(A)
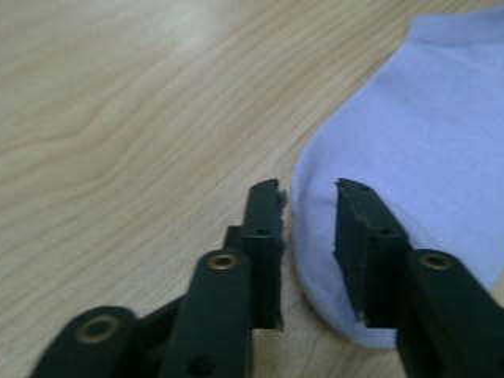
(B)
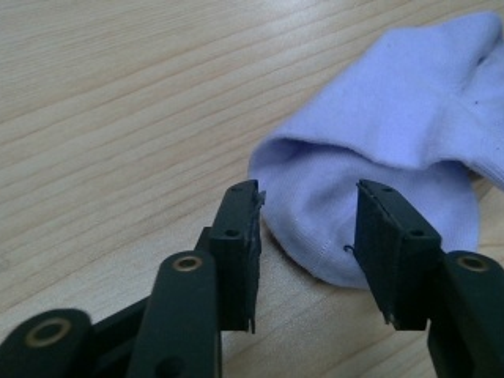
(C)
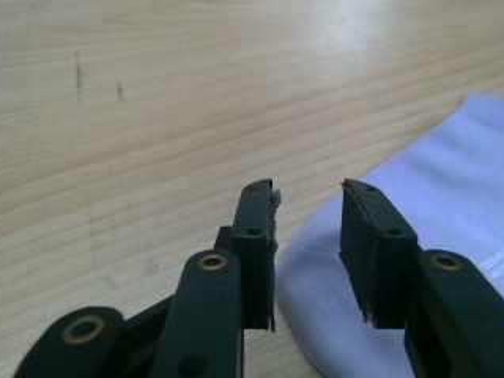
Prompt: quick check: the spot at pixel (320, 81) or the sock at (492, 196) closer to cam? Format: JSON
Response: {"result": "sock at (492, 196)"}

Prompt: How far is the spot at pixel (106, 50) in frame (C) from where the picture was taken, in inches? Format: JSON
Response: {"result_in": 8.0}

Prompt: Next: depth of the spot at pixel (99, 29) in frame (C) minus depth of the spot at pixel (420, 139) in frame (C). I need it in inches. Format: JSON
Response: {"result_in": 2.4}

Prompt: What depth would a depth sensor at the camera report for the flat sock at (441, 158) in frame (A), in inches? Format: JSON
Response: {"result_in": 4.8}

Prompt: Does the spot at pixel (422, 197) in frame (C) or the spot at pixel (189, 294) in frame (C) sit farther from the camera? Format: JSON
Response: {"result": "spot at pixel (422, 197) in frame (C)"}

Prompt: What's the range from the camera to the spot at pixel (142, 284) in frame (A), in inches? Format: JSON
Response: {"result_in": 4.5}

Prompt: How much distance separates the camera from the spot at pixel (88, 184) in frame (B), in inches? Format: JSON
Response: {"result_in": 5.2}

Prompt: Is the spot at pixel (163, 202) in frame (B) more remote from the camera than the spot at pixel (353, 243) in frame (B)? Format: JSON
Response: {"result": true}

